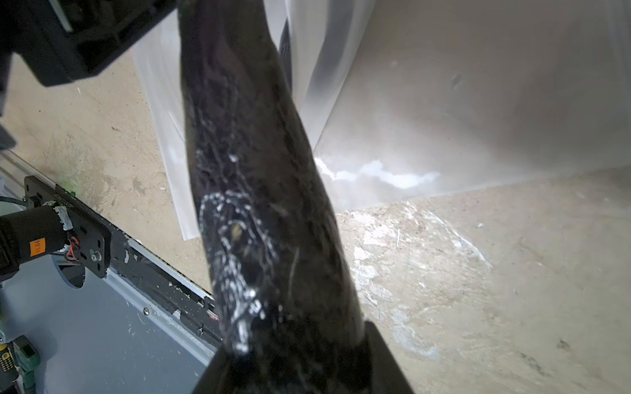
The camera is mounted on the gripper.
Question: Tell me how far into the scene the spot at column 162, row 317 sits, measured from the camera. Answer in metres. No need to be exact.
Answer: 0.35 m

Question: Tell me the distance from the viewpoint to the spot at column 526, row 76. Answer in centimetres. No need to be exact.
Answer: 16 cm

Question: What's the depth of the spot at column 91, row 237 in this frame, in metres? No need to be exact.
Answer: 0.36 m

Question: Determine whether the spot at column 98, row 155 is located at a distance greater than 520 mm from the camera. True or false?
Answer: false

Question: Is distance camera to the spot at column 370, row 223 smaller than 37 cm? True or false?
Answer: true

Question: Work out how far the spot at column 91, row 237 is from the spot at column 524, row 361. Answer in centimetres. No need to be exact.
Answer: 46 cm

